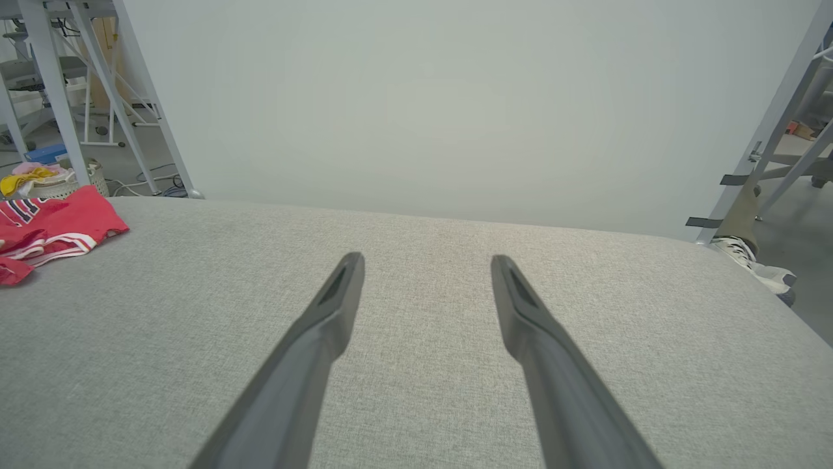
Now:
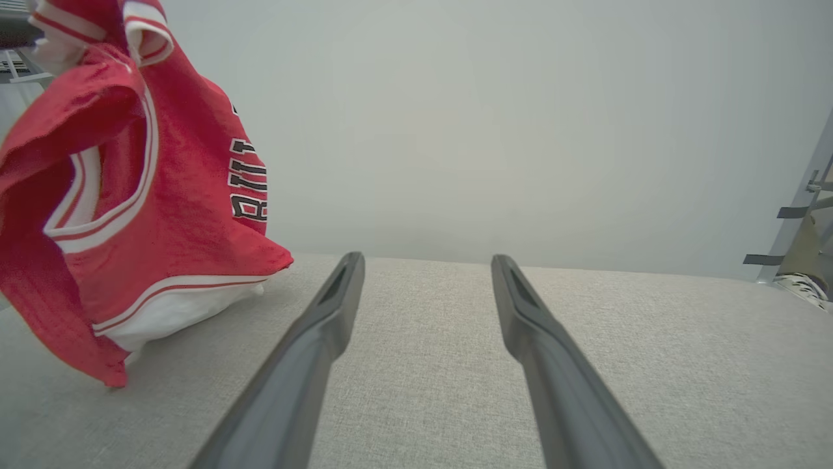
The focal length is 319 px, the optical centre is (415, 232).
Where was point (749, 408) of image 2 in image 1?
[661, 344]
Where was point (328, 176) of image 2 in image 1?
[295, 125]
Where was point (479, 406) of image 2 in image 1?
[431, 341]
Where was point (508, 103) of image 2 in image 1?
[479, 58]
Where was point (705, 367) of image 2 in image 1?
[629, 310]
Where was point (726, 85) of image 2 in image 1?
[688, 53]
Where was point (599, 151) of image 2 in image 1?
[564, 112]
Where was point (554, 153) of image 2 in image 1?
[522, 112]
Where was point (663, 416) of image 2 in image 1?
[587, 349]
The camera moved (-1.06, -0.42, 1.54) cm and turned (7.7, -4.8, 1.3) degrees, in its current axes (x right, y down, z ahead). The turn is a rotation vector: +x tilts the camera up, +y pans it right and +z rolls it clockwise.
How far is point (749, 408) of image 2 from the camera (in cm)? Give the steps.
Match in image 1: (661, 344)
Lens distortion: too large to triangulate
Depth by eye ≈ 22.6 cm
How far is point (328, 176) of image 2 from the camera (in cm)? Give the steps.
Match in image 1: (295, 125)
Lens distortion: small
Corrected for the turn = (295, 125) rotated by (-7.7, 4.8, -1.3) degrees = (326, 175)
Shift in x = 326 − 328 = -2 px, too small to triangulate
Depth by eye ≈ 69.1 cm
